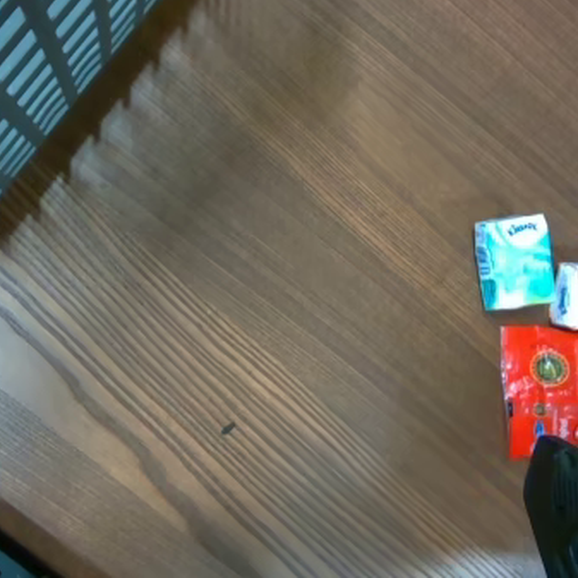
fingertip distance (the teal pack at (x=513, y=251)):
405 millimeters.
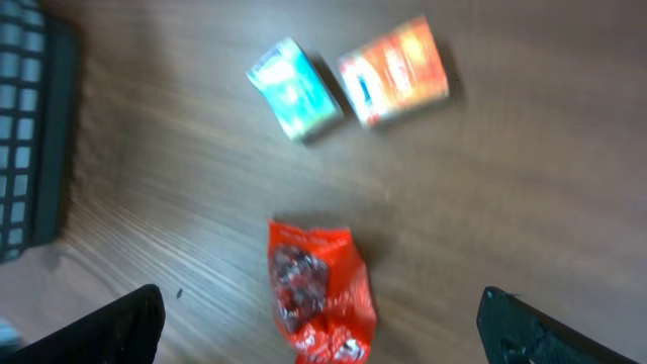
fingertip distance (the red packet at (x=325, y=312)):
201 millimeters.
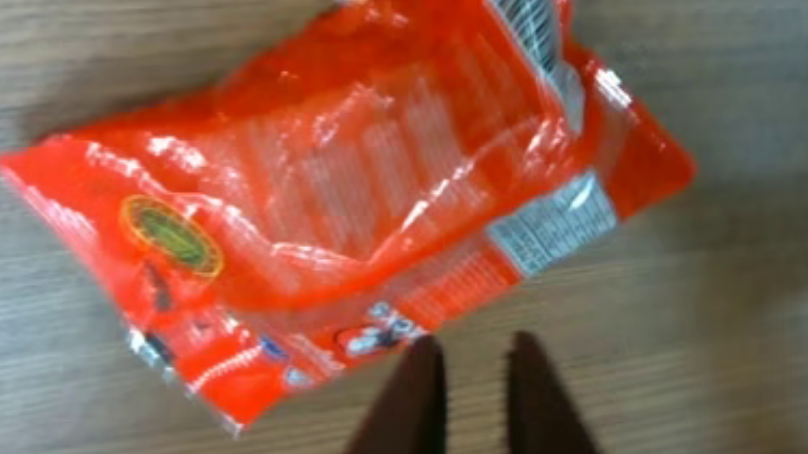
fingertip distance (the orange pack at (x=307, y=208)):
83 millimeters.
